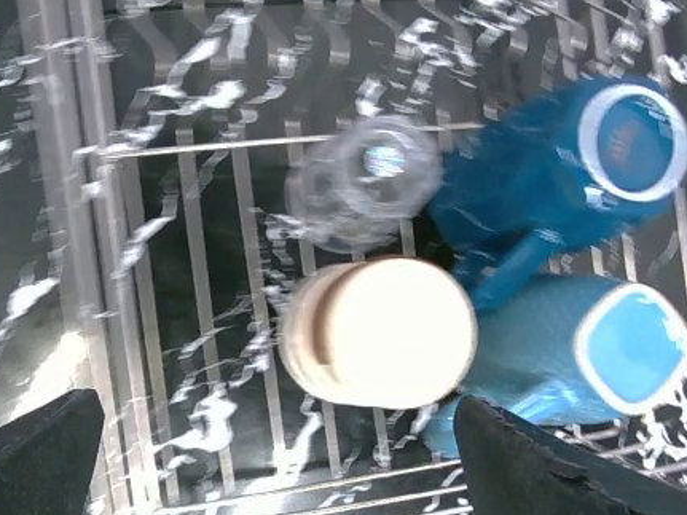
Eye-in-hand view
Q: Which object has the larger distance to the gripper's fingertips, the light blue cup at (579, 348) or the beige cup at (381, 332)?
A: the light blue cup
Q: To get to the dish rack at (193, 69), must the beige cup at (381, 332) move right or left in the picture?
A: left
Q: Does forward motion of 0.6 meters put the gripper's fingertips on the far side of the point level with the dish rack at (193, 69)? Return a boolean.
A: true
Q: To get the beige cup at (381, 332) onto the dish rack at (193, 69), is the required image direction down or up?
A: up
